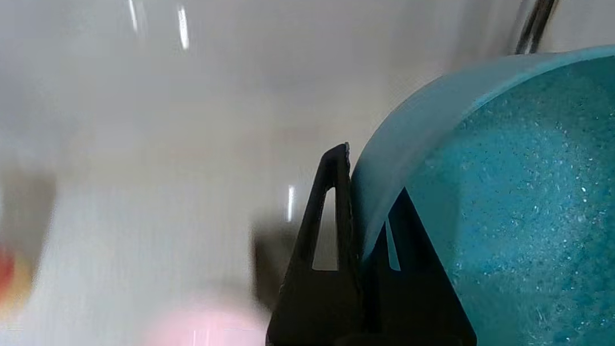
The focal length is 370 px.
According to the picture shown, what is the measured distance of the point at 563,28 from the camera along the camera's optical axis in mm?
399

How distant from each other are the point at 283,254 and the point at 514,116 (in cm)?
25.7

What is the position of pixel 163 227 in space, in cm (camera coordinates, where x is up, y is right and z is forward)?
(-5.6, -14.8, 38.5)

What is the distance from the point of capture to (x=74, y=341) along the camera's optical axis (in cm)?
32.4

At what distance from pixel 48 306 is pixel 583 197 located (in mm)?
420

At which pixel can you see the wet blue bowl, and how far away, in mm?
[520,222], 157 mm

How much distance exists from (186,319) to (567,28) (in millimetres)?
488

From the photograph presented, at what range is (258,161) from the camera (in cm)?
42.4

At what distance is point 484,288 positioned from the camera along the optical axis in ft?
0.521

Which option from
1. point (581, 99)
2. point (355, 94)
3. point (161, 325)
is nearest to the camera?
point (581, 99)

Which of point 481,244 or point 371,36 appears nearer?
point 481,244

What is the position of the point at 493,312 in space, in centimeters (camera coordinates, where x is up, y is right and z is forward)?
(-5.9, 7.9, 15.5)

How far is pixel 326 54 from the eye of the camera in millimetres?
415

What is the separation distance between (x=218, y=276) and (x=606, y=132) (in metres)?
0.306

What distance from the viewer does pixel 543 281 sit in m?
0.156

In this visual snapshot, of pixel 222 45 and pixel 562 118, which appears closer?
pixel 562 118

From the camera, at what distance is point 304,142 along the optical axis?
433 millimetres

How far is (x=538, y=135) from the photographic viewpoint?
0.143m
